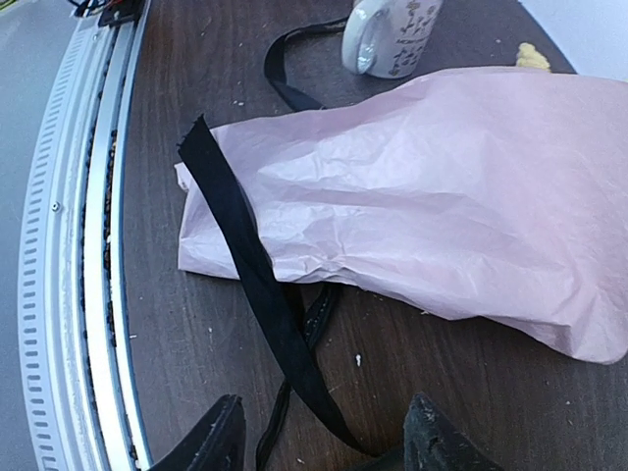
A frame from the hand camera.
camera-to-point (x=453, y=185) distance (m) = 0.195
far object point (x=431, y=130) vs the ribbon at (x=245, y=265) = ribbon at (x=245, y=265)
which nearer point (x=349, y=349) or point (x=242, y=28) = point (x=349, y=349)
